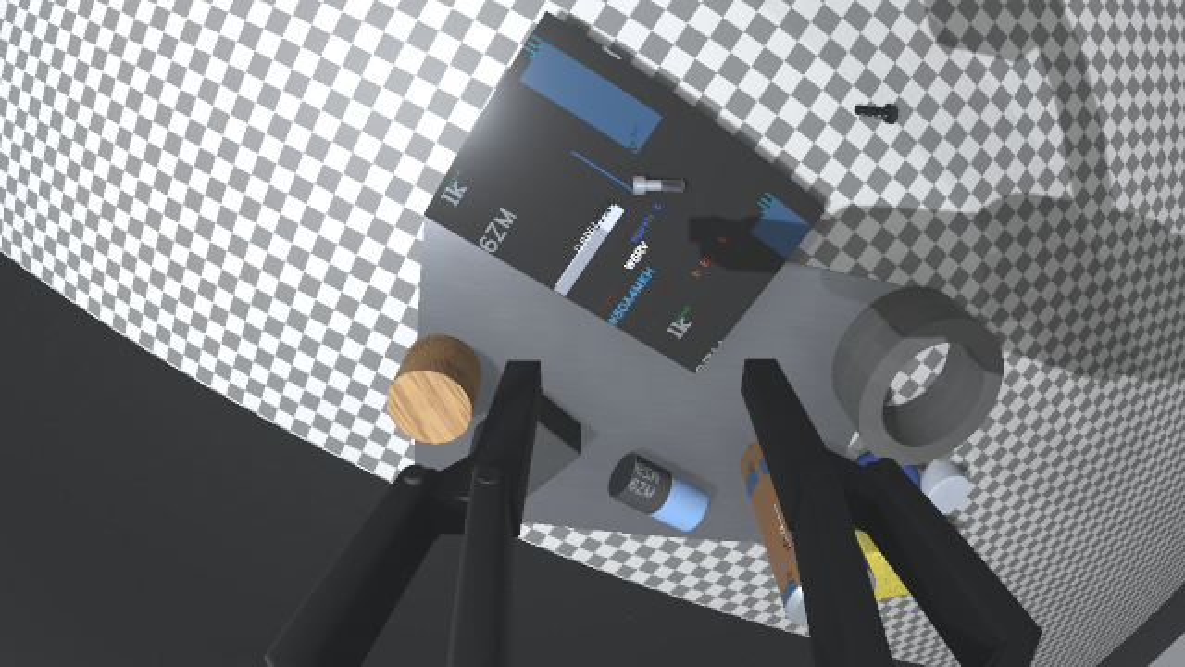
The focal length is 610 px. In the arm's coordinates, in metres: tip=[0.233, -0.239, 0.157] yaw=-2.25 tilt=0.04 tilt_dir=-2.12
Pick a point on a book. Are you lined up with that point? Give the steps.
Book: at (587, 212)
Spot straight below the gripper: (611, 207)
Gap right in the image ≈ -0.012 m
Gap up in the image ≈ -0.002 m
Image right, in the arm's axes = (cos(yaw), sin(yaw)) = (cos(-2.25), sin(-2.25)) = (-0.628, -0.778)
Image up, in the arm's axes = (-sin(yaw), cos(yaw)) = (0.778, -0.628)
Move = gap right · image right + gap up · image up = -0.012 · (-0.628, -0.778) + (-0.002) · (0.778, -0.628) = (0.006, 0.011) m
Target = tip + move = (0.233, -0.239) + (0.006, 0.011) = (0.239, -0.228) m
Length of the move = √(0.006² + 0.011²) = 0.013 m
Lined up (within 0.02 m)? 0.013 < 0.02, so yes
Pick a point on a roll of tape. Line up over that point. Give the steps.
Roll of tape: at (943, 401)
Spot straight below the gripper: (611, 207)
Gap right in the image ≈ 0.230 m
Gap up in the image ≈ -0.129 m
Image right, in the arm's axes = (cos(yaw), sin(yaw)) = (cos(-2.25), sin(-2.25)) = (-0.628, -0.778)
Image up, in the arm's axes = (-sin(yaw), cos(yaw)) = (0.778, -0.628)
Move = gap right · image right + gap up · image up = 0.230 · (-0.628, -0.778) + (-0.129) · (0.778, -0.628) = (-0.245, -0.098) m
Target = tip + move = (0.233, -0.239) + (-0.245, -0.098) = (-0.012, -0.337) m
Length of the move = √((-0.245)² + (-0.098)²) = 0.264 m
Lined up already (within 0.02 m)? 0.264 ≥ 0.02, so no
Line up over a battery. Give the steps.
Battery: at (658, 491)
Spot straight below the gripper: (611, 207)
Gap right in the image ≈ 0.031 m
Gap up in the image ≈ -0.182 m
Image right, in the arm's axes = (cos(yaw), sin(yaw)) = (cos(-2.25), sin(-2.25)) = (-0.628, -0.778)
Image up, in the arm's axes = (-sin(yaw), cos(yaw)) = (0.778, -0.628)
Move = gap right · image right + gap up · image up = 0.031 · (-0.628, -0.778) + (-0.182) · (0.778, -0.628) = (-0.161, 0.090) m
Target = tip + move = (0.233, -0.239) + (-0.161, 0.090) = (0.072, -0.149) m
Length of the move = √((-0.161)² + 0.090²) = 0.184 m
Lined up already (within 0.02 m)? 0.184 ≥ 0.02, so no
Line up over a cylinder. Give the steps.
Cylinder: at (436, 390)
Spot straight below the gripper: (611, 207)
Gap right in the image ≈ -0.098 m
Gap up in the image ≈ -0.093 m
Image right, in the arm's axes = (cos(yaw), sin(yaw)) = (cos(-2.25), sin(-2.25)) = (-0.628, -0.778)
Image up, in the arm's axes = (-sin(yaw), cos(yaw)) = (0.778, -0.628)
Move = gap right · image right + gap up · image up = -0.098 · (-0.628, -0.778) + (-0.093) · (0.778, -0.628) = (-0.011, 0.135) m
Target = tip + move = (0.233, -0.239) + (-0.011, 0.135) = (0.222, -0.104) m
Length of the move = √((-0.011)² + 0.135²) = 0.135 m
Lined up already (within 0.02 m)? 0.135 ≥ 0.02, so no
